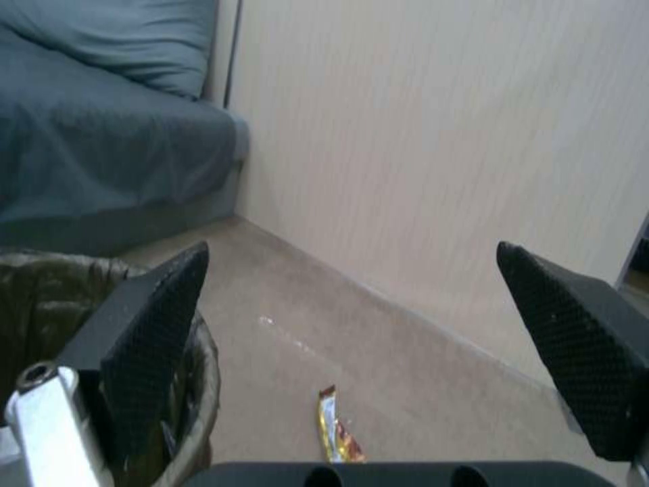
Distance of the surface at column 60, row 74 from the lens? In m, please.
0.767 m or so.

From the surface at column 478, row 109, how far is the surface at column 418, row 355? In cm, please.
approx 55.1 cm

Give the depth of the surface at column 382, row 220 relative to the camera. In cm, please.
Its depth is about 110.4 cm.

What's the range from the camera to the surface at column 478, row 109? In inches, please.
36.6 in.

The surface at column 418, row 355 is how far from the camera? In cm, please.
Depth: 93.9 cm.

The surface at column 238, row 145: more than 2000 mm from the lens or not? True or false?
False.

